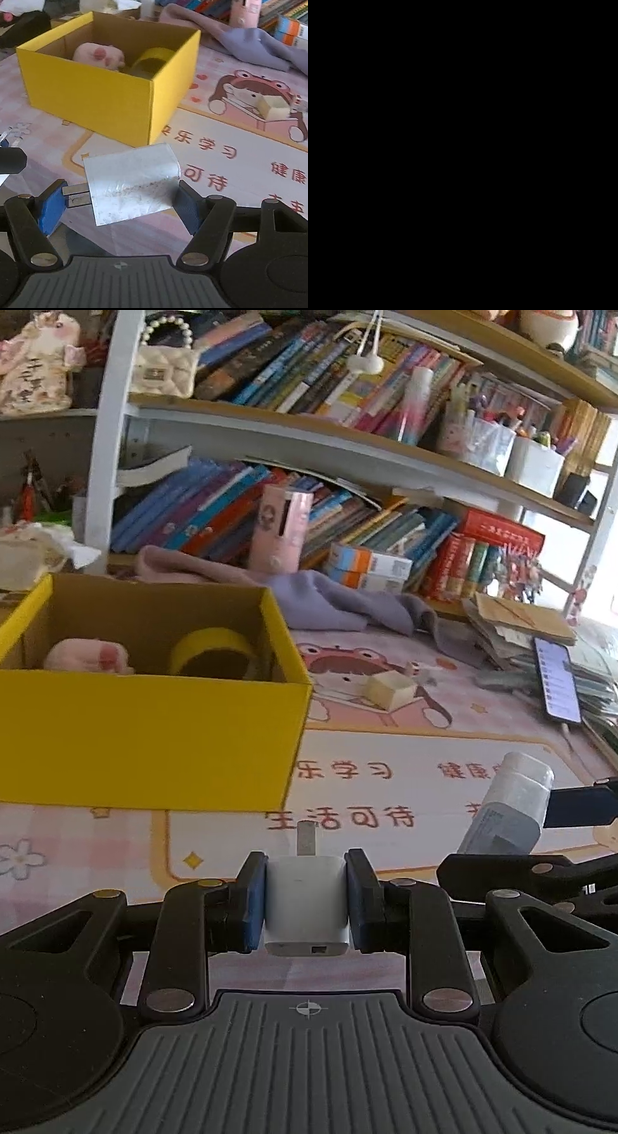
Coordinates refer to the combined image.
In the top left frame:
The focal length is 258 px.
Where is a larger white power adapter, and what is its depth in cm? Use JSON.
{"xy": [133, 182], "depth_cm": 11.5}
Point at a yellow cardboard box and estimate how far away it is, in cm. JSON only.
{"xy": [100, 98], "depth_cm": 34.4}
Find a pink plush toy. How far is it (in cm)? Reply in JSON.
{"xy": [98, 55], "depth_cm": 44.9}
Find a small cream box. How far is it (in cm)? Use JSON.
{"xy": [274, 106], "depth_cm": 39.7}
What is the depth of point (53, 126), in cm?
41.0
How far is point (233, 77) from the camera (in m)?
0.525
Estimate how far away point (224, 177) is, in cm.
32.4
